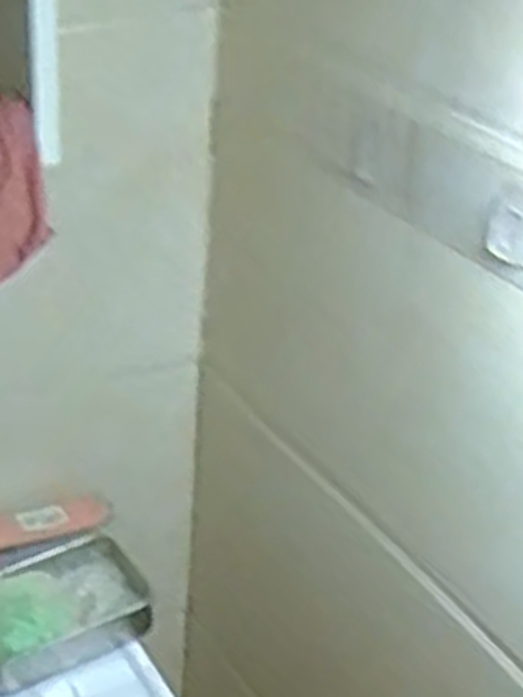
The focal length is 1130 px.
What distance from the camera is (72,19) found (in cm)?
80.9

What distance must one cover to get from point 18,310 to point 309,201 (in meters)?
0.251

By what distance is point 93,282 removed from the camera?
36.90 inches

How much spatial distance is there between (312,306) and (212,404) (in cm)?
17.1

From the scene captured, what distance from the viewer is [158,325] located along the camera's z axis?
98.5cm

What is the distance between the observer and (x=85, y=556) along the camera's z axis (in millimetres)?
913

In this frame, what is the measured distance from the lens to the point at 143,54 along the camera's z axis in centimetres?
85.7

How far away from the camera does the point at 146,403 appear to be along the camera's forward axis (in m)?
1.021

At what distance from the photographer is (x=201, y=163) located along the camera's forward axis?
2.990ft

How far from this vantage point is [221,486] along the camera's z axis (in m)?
1.061

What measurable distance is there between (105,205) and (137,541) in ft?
1.137

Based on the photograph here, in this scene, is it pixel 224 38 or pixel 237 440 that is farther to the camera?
pixel 237 440

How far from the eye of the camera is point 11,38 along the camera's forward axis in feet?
2.404

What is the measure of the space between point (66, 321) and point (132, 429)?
0.137 m

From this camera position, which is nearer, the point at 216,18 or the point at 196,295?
the point at 216,18

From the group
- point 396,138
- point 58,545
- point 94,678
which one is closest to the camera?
point 396,138

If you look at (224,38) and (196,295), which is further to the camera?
(196,295)

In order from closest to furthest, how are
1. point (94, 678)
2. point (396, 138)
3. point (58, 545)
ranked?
point (396, 138) → point (94, 678) → point (58, 545)

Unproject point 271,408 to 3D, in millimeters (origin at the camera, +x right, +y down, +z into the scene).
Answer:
(8, 52, 989)

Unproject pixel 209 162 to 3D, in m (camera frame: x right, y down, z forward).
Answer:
(-0.042, -0.146, 0.910)

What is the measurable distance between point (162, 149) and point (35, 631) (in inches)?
15.21

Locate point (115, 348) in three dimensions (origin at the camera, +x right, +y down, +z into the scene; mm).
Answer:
(-127, 0, 982)

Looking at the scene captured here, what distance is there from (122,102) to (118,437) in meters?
0.313
